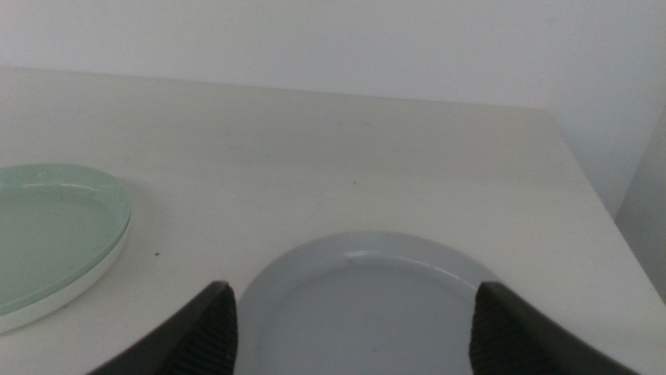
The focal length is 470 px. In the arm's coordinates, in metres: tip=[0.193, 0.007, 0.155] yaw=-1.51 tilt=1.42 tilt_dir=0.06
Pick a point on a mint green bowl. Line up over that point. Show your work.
Mint green bowl: at (66, 204)
Going straight down, the gripper lands: below the picture
Gap right in the picture ~ -0.229 m
Gap up in the picture ~ 0.249 m
Picture right, in the arm's axes = (cos(yaw), sin(yaw)) = (cos(-1.51), sin(-1.51)) = (0.061, -0.998)
Picture up, in the arm's axes = (-sin(yaw), cos(yaw)) = (0.998, 0.061)
Move = gap right * picture right + gap up * picture up = -0.229 * (0.061, -0.998) + 0.249 * (0.998, 0.061) = (0.235, 0.244) m
Goal = tip + move = (0.193, 0.007) + (0.235, 0.244) = (0.428, 0.251) m
Distance to move = sqrt(0.235**2 + 0.244**2) = 0.339 m
Lined up already (within 0.02 m)? 0.339 >= 0.02, so no
